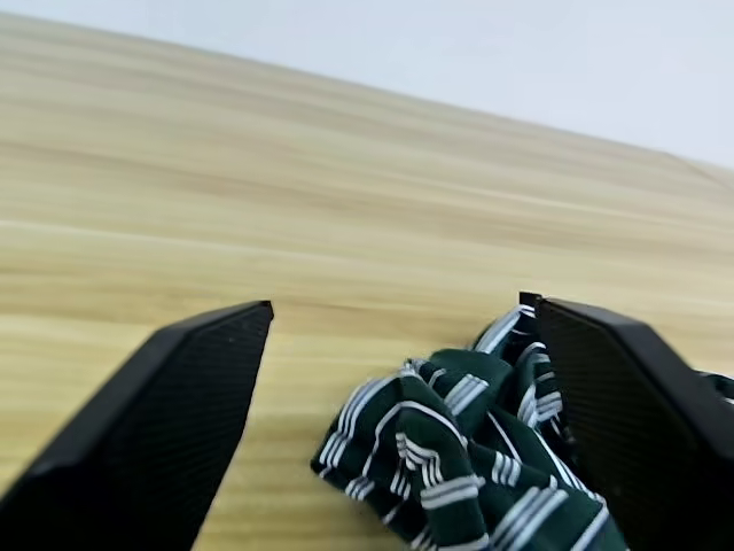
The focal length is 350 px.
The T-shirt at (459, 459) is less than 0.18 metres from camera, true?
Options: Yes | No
Yes
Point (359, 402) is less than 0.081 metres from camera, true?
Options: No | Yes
No
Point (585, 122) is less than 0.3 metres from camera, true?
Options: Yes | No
No
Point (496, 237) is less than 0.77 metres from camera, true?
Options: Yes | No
Yes
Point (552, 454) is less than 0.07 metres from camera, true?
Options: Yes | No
No
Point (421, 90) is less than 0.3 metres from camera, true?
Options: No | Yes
No
